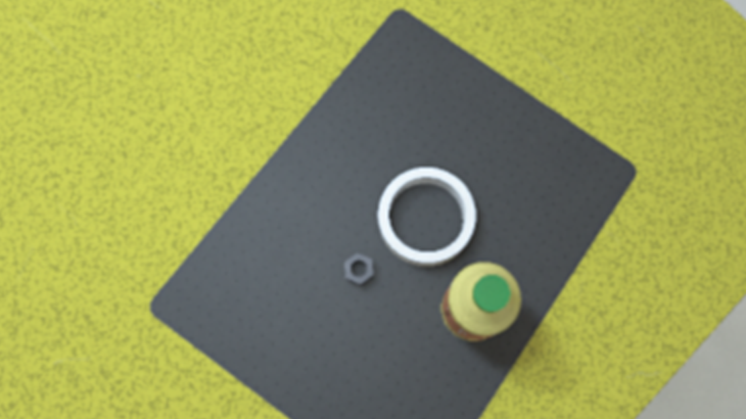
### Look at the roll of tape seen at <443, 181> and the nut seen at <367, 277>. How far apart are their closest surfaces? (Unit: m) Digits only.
0.022

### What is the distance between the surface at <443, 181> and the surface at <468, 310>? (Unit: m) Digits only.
0.157

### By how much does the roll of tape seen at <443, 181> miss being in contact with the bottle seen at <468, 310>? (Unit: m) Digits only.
0.022

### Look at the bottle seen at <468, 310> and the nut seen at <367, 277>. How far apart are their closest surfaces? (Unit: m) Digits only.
0.071

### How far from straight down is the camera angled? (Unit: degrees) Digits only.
14

